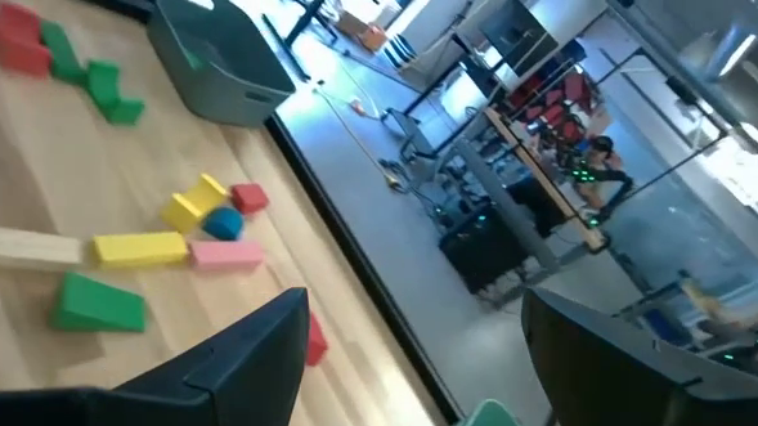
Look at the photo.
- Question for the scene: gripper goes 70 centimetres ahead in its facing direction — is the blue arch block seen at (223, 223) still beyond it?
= nope
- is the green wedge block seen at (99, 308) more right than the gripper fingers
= nope
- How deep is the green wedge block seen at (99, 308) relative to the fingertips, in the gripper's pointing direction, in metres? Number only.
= 0.158
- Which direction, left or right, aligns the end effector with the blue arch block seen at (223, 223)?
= left
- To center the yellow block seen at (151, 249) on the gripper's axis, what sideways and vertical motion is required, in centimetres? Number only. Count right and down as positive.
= (-20.5, 8.1)
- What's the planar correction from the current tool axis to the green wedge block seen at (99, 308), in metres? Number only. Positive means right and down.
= (-0.208, 0.096)
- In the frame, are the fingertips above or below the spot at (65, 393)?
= above
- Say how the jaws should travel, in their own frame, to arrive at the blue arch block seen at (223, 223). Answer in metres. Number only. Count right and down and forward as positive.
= (-0.171, 0.085, 0.304)
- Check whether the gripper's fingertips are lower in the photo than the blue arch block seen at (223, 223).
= yep
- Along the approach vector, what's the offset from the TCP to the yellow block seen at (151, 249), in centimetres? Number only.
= 22.9
